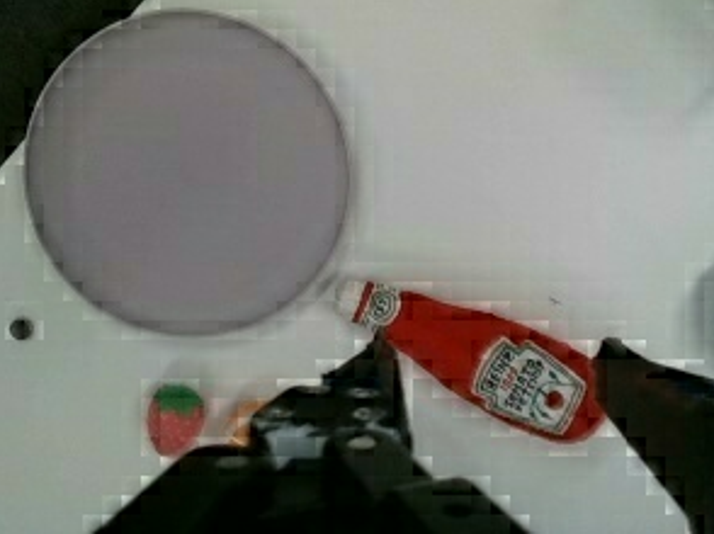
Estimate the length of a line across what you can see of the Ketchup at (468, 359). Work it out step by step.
Physical size ≈ 6.2 cm
Edge pixels: (455, 391), (487, 314)
Size in pixels = √((487 - 455)² + (391 - 314)²) = 83 px
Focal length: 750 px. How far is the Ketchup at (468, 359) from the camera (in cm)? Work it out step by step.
Distance from the camera = focal length · physical size / size in pixels = 750 · 6.2 / 83 = 56.0 cm
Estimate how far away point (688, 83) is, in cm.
59.5
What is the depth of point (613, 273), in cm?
59.2
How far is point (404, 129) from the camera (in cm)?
57.8
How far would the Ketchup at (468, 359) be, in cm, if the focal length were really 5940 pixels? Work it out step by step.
Distance from the camera = focal length · physical size / size in pixels = 5940 · 6.2 / 83 = 443.7 cm
